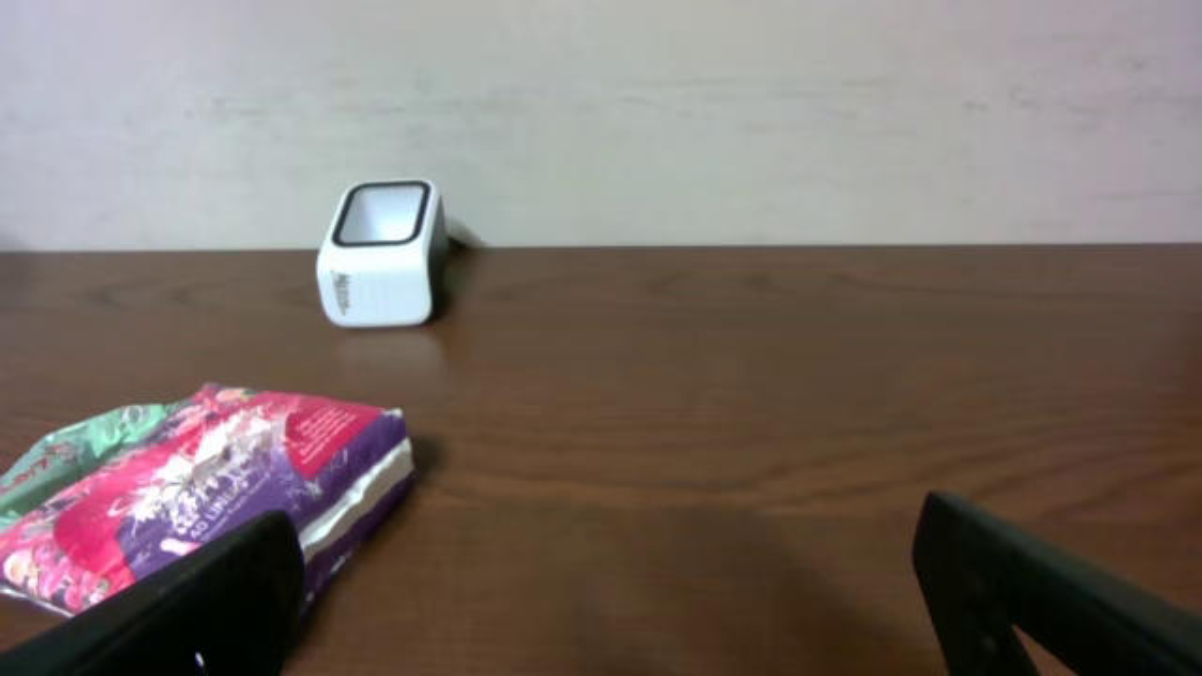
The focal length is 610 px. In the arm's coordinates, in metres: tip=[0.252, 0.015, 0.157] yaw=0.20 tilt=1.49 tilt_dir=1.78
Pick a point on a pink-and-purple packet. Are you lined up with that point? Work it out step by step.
Pink-and-purple packet: pixel (252, 451)
Spot straight below the gripper: below the image
Offset right in the image ≈ -0.162 m
Offset up in the image ≈ 0.148 m
Image right, in the arm's axes = (cos(yaw), sin(yaw)) = (cos(0.20), sin(0.20)) = (0.980, 0.199)
Image up, in the arm's axes = (-sin(yaw), cos(yaw)) = (-0.199, 0.980)
Move = offset right · image right + offset up · image up = -0.162 · (0.980, 0.199) + 0.148 · (-0.199, 0.980) = (-0.188, 0.113) m
New position = tip + move = (0.252, 0.015) + (-0.188, 0.113) = (0.064, 0.128) m
Length of the move = √((-0.188)² + 0.113²) = 0.219 m
Lined up (within 0.02 m)? 0.219 ≥ 0.02, so no
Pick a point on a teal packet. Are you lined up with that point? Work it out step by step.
Teal packet: pixel (68, 453)
Spot straight below the gripper: below the image
Offset right in the image ≈ -0.268 m
Offset up in the image ≈ 0.166 m
Image right, in the arm's axes = (cos(yaw), sin(yaw)) = (cos(0.20), sin(0.20)) = (0.980, 0.199)
Image up, in the arm's axes = (-sin(yaw), cos(yaw)) = (-0.199, 0.980)
Move = offset right · image right + offset up · image up = -0.268 · (0.980, 0.199) + 0.166 · (-0.199, 0.980) = (-0.296, 0.109) m
New position = tip + move = (0.252, 0.015) + (-0.296, 0.109) = (-0.044, 0.124) m
Length of the move = √((-0.296)² + 0.109²) = 0.315 m
Lined up (within 0.02 m)? 0.315 ≥ 0.02, so no
